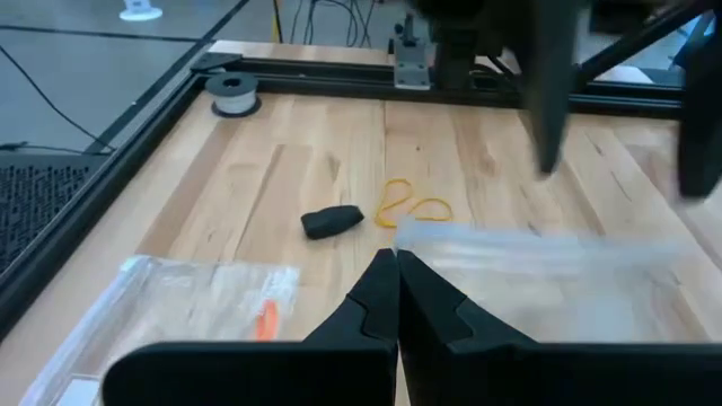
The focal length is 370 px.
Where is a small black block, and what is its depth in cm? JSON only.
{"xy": [332, 220], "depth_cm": 33.8}
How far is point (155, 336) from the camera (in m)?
0.267
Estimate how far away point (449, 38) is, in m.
0.477
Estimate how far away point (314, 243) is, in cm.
33.7
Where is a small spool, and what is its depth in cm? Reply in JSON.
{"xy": [231, 86], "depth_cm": 50.0}
